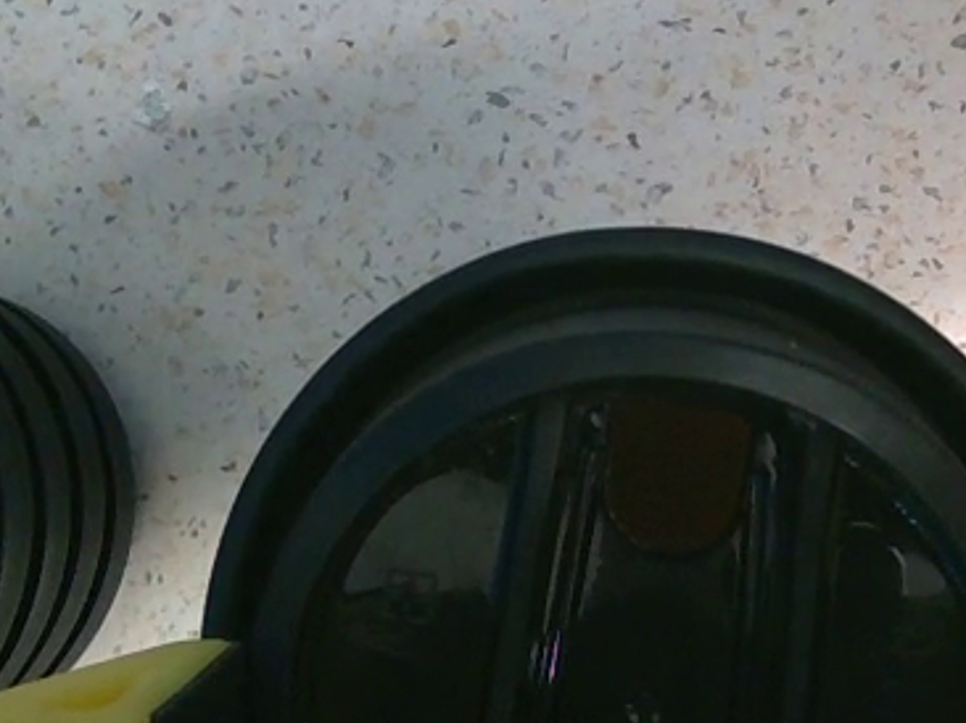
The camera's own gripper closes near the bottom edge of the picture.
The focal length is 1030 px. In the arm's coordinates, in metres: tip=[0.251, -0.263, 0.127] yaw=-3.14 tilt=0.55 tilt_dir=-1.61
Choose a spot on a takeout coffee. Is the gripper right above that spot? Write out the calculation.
Takeout coffee: at (645, 671)
Going straight down, the gripper lands at: (644, 700)
Error right in the picture ≈ 0.000 m
Error up in the picture ≈ 0.003 m
Picture right, in the arm's axes = (cos(yaw), sin(yaw)) = (cos(-3.14), sin(-3.14)) = (-1.000, -0.002)
Picture up, in the arm's axes = (-sin(yaw), cos(yaw)) = (0.002, -1.000)
Move = error right × picture right + error up × picture up = 0.000 × (-1.000, -0.002) + 0.003 × (0.002, -1.000) = (0.000, -0.003) m
Target = tip + move = (0.251, -0.263) + (0.000, -0.003) = (0.251, -0.266) m
Length of the move = √(0.000² + (-0.003)²) = 0.003 m
Lined up (within 0.02 m)? 0.003 < 0.02, so yes
